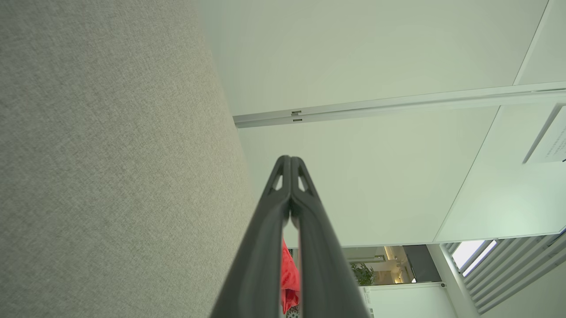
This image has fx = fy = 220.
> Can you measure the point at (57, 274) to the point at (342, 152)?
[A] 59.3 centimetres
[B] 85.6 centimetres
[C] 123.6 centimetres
B
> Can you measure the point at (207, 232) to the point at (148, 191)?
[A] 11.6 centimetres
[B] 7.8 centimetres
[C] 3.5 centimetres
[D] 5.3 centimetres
A
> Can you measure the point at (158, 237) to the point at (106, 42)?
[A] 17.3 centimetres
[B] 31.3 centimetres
A
